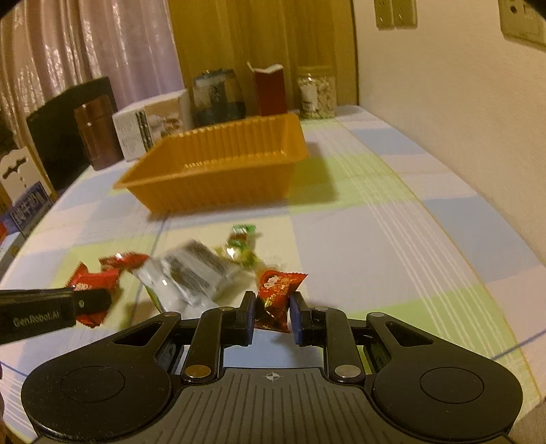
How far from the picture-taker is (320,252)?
0.253 m

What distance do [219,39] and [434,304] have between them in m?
0.736

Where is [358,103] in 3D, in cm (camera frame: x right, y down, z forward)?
(26.8, -40.7, 68.1)

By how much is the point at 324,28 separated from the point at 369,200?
572 mm

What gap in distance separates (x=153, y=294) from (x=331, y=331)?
183 mm

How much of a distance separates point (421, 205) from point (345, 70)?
549 mm

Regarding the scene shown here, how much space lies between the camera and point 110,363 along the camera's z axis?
5.2 centimetres

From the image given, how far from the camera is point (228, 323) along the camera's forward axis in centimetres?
9.0

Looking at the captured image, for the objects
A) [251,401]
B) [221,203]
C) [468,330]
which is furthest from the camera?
[221,203]

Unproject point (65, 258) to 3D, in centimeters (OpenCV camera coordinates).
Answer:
(-32.2, 3.5, 30.2)

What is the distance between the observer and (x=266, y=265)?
249mm

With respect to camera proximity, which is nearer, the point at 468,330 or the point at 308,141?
the point at 468,330

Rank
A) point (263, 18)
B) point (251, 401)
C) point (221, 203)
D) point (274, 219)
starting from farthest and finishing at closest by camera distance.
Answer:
point (263, 18)
point (221, 203)
point (274, 219)
point (251, 401)

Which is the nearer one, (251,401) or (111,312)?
(251,401)

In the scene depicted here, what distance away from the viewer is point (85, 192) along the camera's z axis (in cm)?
48.2

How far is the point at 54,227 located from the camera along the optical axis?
1.255 ft

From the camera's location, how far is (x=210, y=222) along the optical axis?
0.319 meters

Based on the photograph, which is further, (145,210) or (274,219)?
(145,210)

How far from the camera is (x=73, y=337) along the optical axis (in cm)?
19.7

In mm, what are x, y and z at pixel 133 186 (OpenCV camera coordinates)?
(-184, -66, 300)

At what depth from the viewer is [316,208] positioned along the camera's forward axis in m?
0.309

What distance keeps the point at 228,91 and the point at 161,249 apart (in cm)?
43.8

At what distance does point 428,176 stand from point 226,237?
318 mm
